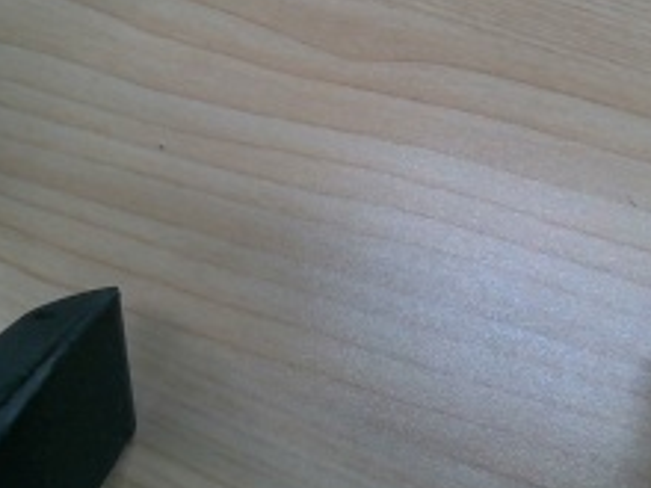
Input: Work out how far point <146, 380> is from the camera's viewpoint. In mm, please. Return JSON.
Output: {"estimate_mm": 91}
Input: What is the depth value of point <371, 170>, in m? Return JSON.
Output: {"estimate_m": 0.105}
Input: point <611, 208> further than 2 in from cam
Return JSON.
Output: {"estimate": true}
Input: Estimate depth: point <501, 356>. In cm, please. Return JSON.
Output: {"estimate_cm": 8.9}
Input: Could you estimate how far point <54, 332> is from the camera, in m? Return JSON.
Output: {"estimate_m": 0.068}
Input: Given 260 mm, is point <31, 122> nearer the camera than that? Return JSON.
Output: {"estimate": true}
